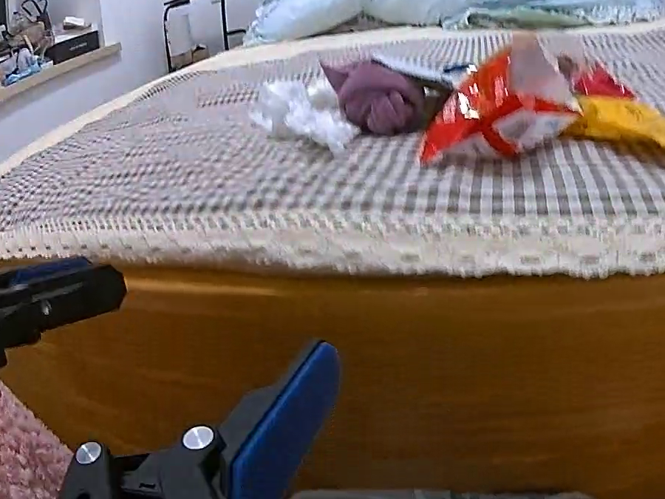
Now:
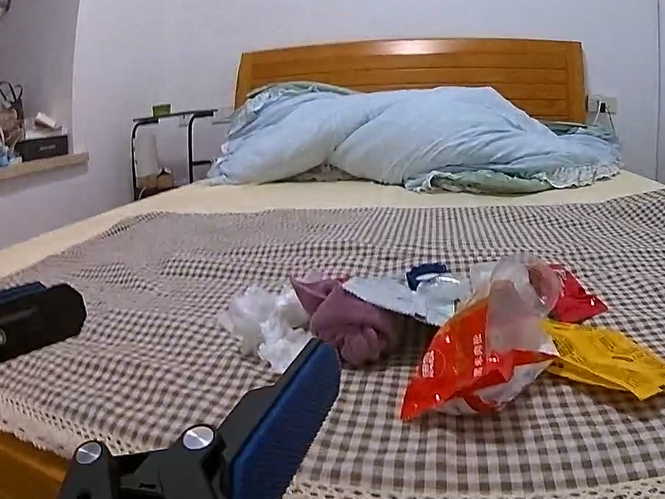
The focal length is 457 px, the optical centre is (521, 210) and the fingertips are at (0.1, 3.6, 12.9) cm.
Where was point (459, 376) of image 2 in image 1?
[480, 116]
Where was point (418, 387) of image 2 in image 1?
[439, 131]
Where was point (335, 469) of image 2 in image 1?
[347, 201]
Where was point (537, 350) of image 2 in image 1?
[560, 103]
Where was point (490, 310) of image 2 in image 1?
[512, 58]
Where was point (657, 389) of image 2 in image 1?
out of view
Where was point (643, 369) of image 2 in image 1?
out of view
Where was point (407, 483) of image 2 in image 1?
[418, 208]
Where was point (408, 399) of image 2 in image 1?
[428, 143]
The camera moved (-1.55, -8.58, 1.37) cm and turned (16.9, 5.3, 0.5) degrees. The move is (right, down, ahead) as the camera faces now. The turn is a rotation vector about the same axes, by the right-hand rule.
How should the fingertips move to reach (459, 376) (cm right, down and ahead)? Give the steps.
Match in image 1: (480, 116)
Lens distortion: too large to triangulate
Depth by eye ≈ 30.0 cm
Right of the camera ≈ -4.3 cm
Down from the camera ≈ 11.5 cm
Offset = (right, down, depth) - fingertips = (-4.3, 11.5, 30.0) - (0.1, 3.6, 12.9) = (-4.4, 7.9, 17.1) cm
If I closed now, would that point be between the fingertips? no
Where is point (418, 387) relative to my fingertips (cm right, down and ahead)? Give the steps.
Match in image 1: (439, 131)
Lens distortion: too large to triangulate
Depth by eye ≈ 29.7 cm
Right of the camera ≈ -7.2 cm
Down from the camera ≈ 12.3 cm
Offset = (right, down, depth) - fingertips = (-7.2, 12.3, 29.7) - (0.1, 3.6, 12.9) = (-7.3, 8.7, 16.8) cm
If I closed now, would that point be between the fingertips? no
